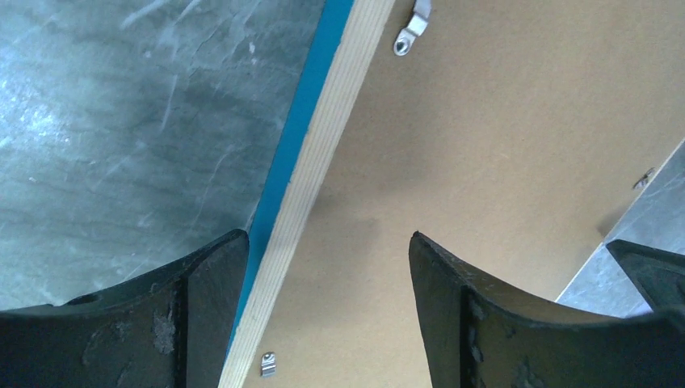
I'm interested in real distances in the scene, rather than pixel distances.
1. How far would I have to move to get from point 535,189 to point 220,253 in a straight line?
Around 0.205 metres
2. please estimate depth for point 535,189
Around 0.229 metres
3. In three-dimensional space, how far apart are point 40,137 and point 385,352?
Around 0.238 metres
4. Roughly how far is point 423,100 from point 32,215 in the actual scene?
Around 0.157 metres
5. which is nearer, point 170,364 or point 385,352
Point 170,364
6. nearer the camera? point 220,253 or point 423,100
Point 220,253
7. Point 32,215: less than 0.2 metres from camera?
Yep
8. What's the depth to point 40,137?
Around 0.109 metres
